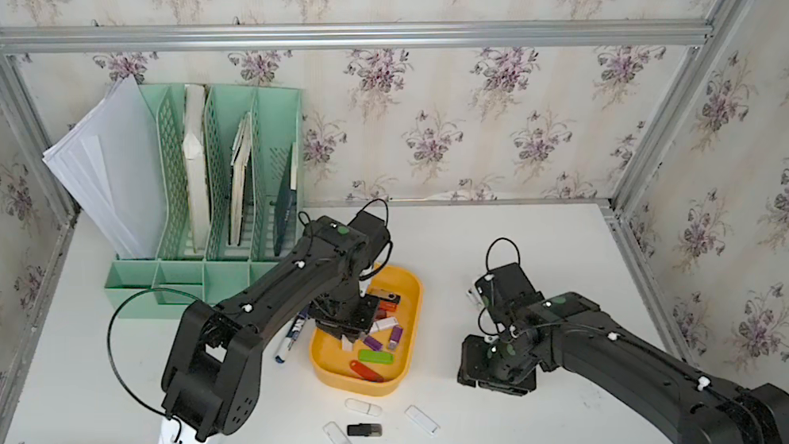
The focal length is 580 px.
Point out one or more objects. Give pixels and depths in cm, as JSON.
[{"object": "red rounded usb drive", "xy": [356, 365], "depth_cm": 98.4}, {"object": "white green-band usb drive", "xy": [371, 408], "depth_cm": 93.2}, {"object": "white flat usb drive", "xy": [424, 424], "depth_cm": 92.1}, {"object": "white book in organizer", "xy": [196, 140], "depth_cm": 94.5}, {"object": "white paper stack", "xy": [112, 161], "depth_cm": 96.5}, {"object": "beige notebook in organizer", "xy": [243, 144], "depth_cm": 103.0}]
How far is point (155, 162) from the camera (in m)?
1.042
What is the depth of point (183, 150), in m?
0.945
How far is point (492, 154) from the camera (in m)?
1.198
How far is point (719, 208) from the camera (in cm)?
99.7
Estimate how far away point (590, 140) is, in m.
1.164
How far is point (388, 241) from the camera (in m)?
0.865
